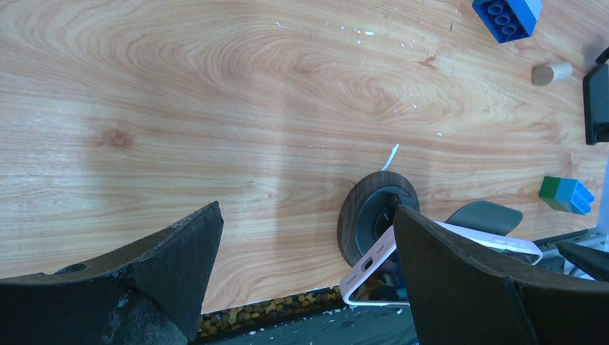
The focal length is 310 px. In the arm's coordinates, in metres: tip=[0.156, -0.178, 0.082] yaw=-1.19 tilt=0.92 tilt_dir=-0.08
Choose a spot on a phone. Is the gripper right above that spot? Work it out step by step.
Phone: pixel (373, 284)
Where the gripper would land: (251, 190)
Error right in the image ≈ 0.053 m
Error up in the image ≈ -0.053 m
Image right, in the arm's axes = (cos(yaw), sin(yaw)) = (cos(-1.19), sin(-1.19)) = (0.372, -0.928)
Image up, in the arm's axes = (-sin(yaw), cos(yaw)) = (0.928, 0.372)
Move = error right · image right + error up · image up = 0.053 · (0.372, -0.928) + (-0.053) · (0.928, 0.372) = (-0.029, -0.069) m
Goal = tip + move = (0.156, -0.178) + (-0.029, -0.069) = (0.127, -0.247) m
Length of the move = √((-0.029)² + (-0.069)²) = 0.075 m
Lined up (within 0.02 m)? 0.075 ≥ 0.02, so no
